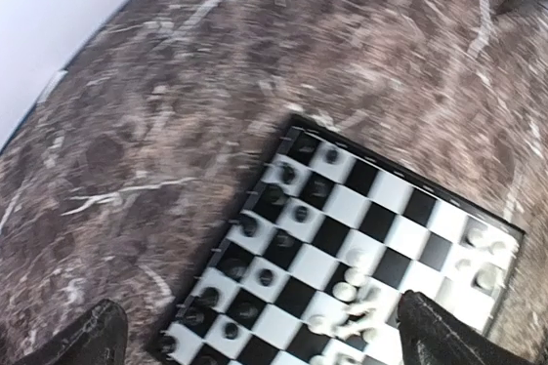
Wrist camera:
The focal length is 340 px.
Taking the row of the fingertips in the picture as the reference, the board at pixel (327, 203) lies above it.
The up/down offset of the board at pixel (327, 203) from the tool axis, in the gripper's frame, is 9 cm down.
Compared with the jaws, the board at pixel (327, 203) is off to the right.
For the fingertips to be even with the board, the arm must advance 19 cm.
